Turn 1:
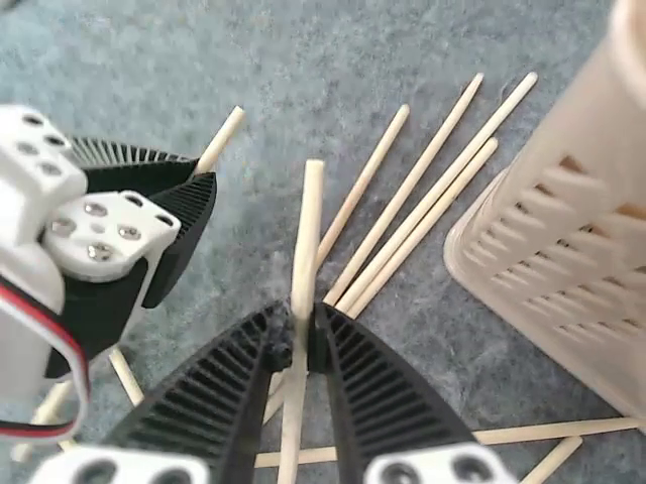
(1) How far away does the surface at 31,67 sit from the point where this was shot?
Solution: Depth: 29.3 cm.
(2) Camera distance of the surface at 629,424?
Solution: Somewhere near 20.4 cm.
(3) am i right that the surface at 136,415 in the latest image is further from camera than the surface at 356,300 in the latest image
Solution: no
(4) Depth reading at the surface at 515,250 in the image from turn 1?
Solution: Maybe 16.0 cm.
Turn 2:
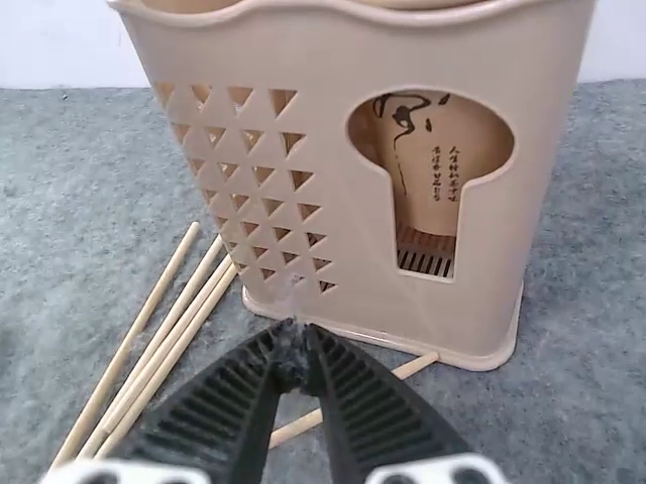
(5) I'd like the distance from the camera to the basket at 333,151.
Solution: Somewhere near 15.1 cm.
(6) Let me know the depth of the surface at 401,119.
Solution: Estimated at 14.5 cm.
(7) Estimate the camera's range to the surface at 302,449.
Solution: Maybe 18.7 cm.
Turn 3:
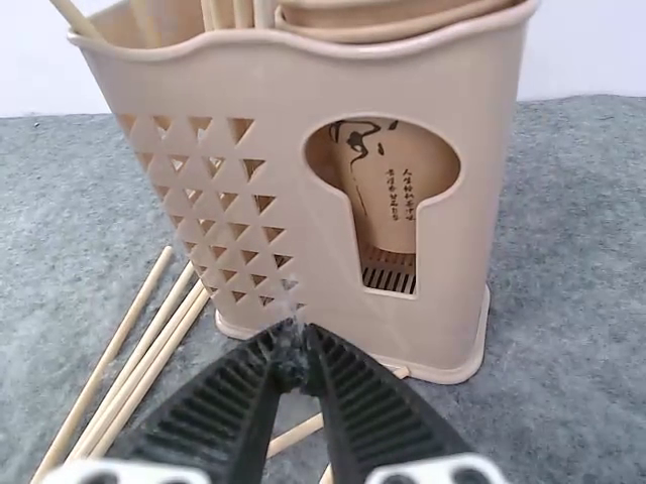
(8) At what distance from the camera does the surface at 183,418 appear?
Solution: Depth: 8.9 cm.
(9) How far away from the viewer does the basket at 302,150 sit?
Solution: Close to 14.8 cm.
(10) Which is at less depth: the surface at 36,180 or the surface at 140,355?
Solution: The surface at 140,355 is nearer.
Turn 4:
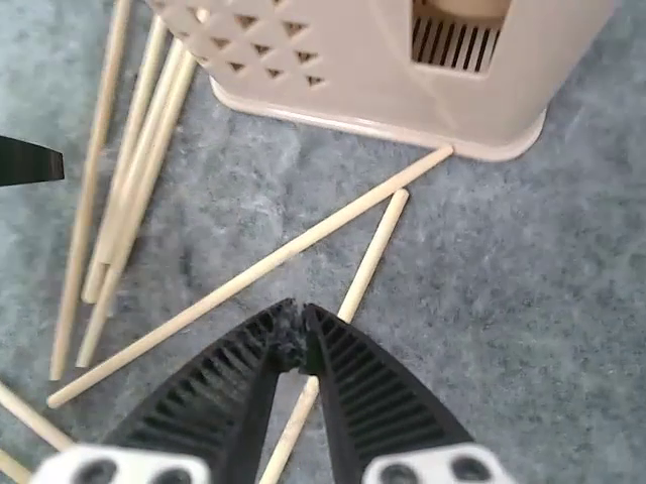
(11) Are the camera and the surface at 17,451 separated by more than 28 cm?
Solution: no
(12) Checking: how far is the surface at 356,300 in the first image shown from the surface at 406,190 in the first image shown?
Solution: Just about 6.4 cm.
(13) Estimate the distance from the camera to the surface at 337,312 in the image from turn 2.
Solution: Close to 22.2 cm.
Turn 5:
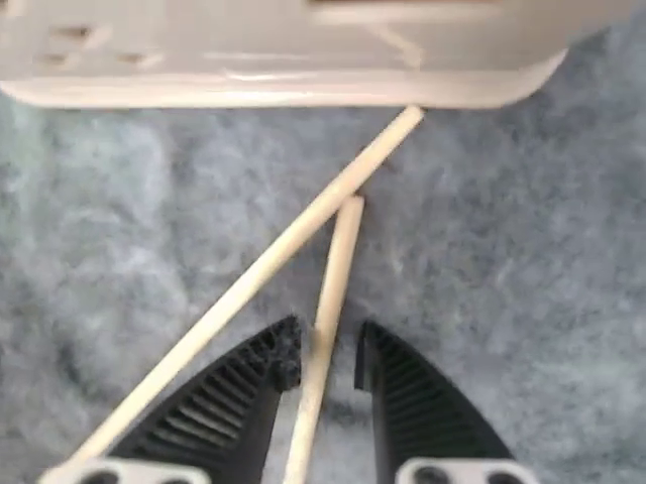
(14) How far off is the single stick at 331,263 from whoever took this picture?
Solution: Around 12.2 cm.
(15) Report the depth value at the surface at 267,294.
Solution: Estimated at 12.8 cm.
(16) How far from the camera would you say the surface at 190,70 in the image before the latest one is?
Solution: The surface at 190,70 in the image before the latest one sits about 21.5 cm away.
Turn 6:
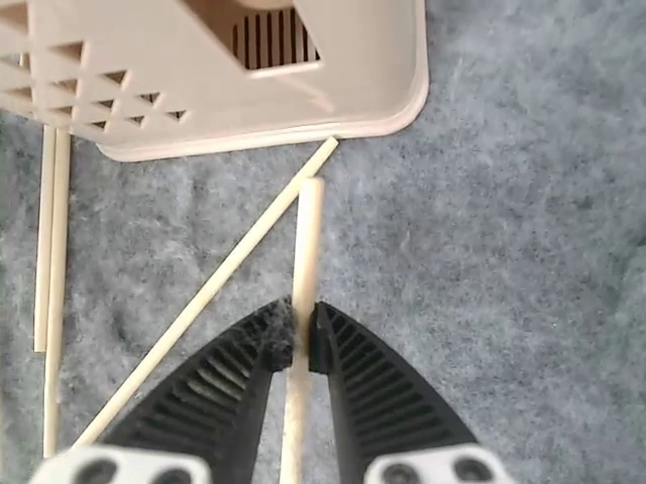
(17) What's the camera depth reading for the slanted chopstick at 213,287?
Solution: The depth is 18.9 cm.
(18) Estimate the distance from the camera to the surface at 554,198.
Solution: Around 15.7 cm.
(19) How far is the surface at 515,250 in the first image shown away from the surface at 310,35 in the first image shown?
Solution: Approximately 18.8 cm.
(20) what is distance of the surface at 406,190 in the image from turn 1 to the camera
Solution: 24.3 cm.
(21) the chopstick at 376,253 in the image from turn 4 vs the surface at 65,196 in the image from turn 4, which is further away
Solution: I'd go with the surface at 65,196 in the image from turn 4.
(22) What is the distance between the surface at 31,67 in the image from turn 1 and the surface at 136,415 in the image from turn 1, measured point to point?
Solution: It's about 29.3 cm.
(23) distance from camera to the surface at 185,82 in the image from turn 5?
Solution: About 11.4 cm.
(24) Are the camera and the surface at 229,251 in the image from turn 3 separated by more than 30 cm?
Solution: no
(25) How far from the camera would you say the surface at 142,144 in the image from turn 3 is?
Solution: It's about 17.0 cm away.
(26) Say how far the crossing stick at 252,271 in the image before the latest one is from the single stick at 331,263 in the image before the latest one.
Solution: It comes to 2.2 cm.
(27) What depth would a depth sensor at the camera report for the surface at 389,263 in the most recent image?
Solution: I'd estimate 17.1 cm.
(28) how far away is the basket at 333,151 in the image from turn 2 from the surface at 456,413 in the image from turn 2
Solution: The distance is about 11.6 cm.
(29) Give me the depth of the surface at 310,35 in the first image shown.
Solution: Its depth is about 27.8 cm.
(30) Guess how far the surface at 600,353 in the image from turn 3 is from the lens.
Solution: Its depth is about 19.6 cm.
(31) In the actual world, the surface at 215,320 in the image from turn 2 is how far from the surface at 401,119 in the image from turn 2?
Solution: I get 14.8 cm.
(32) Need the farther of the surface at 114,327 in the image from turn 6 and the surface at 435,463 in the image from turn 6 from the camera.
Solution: That's the surface at 114,327 in the image from turn 6.
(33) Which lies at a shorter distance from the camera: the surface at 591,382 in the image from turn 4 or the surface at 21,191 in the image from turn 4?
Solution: The surface at 591,382 in the image from turn 4, by the look of it.
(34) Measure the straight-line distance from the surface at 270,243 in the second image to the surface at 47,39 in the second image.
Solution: That's roughly 44.3 cm.
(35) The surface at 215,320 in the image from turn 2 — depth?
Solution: It's roughly 24.0 cm from the lens.
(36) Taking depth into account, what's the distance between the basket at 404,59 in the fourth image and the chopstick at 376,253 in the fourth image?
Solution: Just about 7.4 cm.
